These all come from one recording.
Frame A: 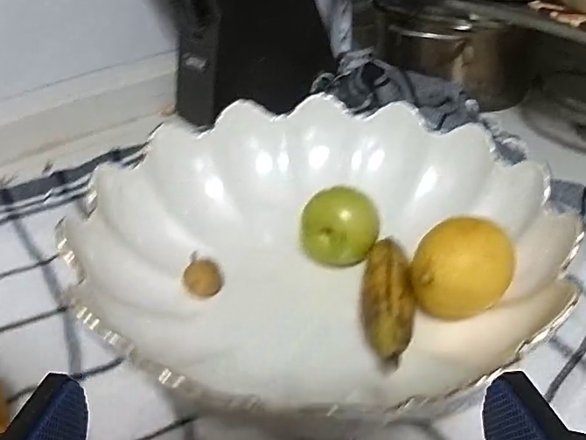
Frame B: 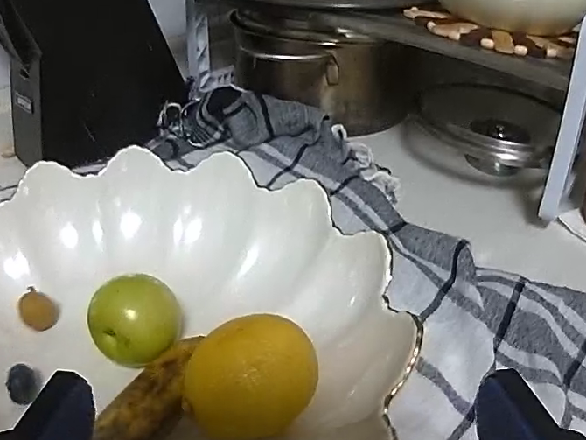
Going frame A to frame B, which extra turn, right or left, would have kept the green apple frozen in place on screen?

left

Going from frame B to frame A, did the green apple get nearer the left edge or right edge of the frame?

right edge

